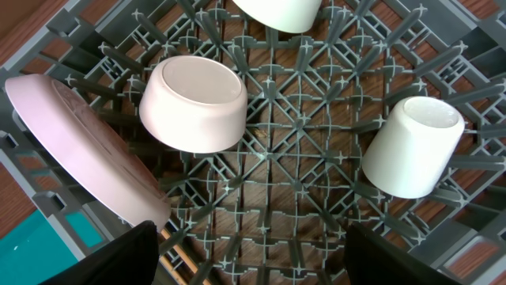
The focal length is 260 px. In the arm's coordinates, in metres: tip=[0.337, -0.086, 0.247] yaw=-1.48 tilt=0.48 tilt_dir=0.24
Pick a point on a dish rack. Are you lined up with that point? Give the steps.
Dish rack: at (285, 158)
Going straight down, the gripper lands at: (265, 176)
Offset right in the picture ≈ 0.026 m
Offset up in the picture ≈ 0.024 m
Picture right, in the arm's axes = (cos(yaw), sin(yaw)) = (cos(-1.48), sin(-1.48)) = (0.091, -0.996)
Picture up, in the arm's axes = (-sin(yaw), cos(yaw)) = (0.996, 0.091)
Move = offset right × picture right + offset up × picture up = 0.026 × (0.091, -0.996) + 0.024 × (0.996, 0.091) = (0.026, -0.024) m
Goal = tip + move = (0.337, -0.086) + (0.026, -0.024) = (0.363, -0.110) m
Distance to move = √(0.026² + (-0.024)²) = 0.035 m
Lined up (within 0.02 m)? 0.035 ≥ 0.02, so no
